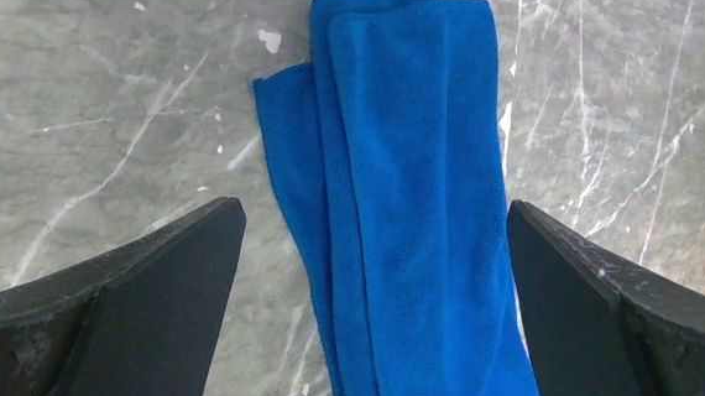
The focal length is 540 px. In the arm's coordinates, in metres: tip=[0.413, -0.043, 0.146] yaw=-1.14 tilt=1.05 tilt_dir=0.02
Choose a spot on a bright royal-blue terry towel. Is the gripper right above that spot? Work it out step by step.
Bright royal-blue terry towel: pixel (379, 113)
Going straight down, the gripper lands at: (223, 188)
Error right in the picture ≈ 0.078 m
Error up in the picture ≈ 0.040 m
Picture right, in the arm's axes = (cos(yaw), sin(yaw)) = (cos(-1.14), sin(-1.14)) = (0.418, -0.909)
Picture up, in the arm's axes = (-sin(yaw), cos(yaw)) = (0.909, 0.418)
Move = error right × picture right + error up × picture up = 0.078 × (0.418, -0.909) + 0.040 × (0.909, 0.418) = (0.069, -0.054) m
New position = tip + move = (0.413, -0.043) + (0.069, -0.054) = (0.482, -0.097) m
Length of the move = √(0.069² + (-0.054)²) = 0.088 m
Lined up (within 0.02 m)? 0.088 ≥ 0.02, so no
